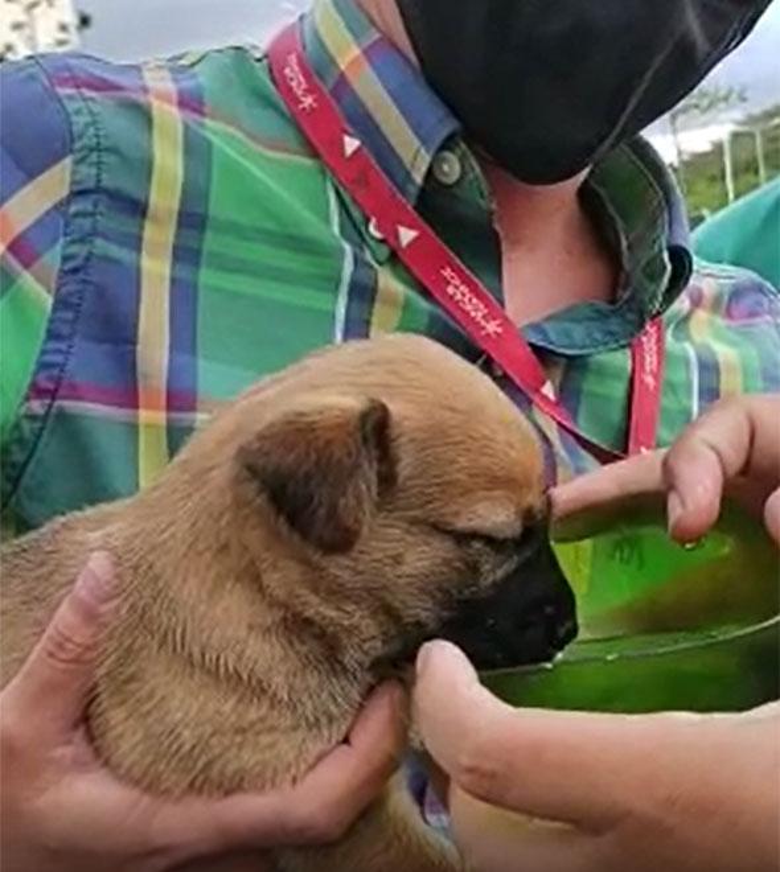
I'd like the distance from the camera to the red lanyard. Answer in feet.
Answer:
About 4.5ft from the camera.
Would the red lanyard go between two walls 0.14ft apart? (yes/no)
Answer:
Yes.
